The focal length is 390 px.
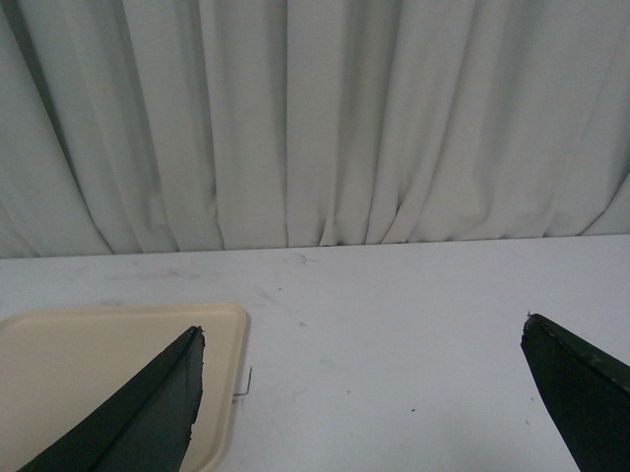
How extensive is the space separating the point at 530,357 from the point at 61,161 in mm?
590

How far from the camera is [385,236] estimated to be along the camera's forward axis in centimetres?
63.3

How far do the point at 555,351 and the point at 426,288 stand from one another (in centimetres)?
47.2

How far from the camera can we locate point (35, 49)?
0.447m

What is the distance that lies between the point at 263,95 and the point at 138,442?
1.533 feet

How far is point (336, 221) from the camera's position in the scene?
610 mm

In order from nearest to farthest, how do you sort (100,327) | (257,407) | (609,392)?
(609,392) < (257,407) < (100,327)

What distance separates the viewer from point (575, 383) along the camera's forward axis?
81 mm

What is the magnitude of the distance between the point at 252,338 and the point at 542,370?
0.405m

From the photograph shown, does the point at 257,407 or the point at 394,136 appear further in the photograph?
the point at 394,136

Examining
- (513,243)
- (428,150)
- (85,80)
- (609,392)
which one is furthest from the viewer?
(513,243)

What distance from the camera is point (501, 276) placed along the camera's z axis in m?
0.568

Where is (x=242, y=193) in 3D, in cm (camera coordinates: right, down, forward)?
(-10.4, -6.8, 56.0)

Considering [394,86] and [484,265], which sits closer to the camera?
[394,86]

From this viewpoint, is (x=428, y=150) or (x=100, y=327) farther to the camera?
(x=428, y=150)

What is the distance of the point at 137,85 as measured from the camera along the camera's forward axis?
0.471 metres

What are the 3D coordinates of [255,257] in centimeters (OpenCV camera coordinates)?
(-9.4, 2.6, 61.6)

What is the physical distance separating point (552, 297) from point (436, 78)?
0.328 metres

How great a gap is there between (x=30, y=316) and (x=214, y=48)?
403 millimetres

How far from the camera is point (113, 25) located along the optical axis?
431 millimetres

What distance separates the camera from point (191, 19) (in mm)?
431

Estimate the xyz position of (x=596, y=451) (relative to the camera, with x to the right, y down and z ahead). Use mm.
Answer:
(56, 42, 77)

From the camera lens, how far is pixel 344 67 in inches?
18.66
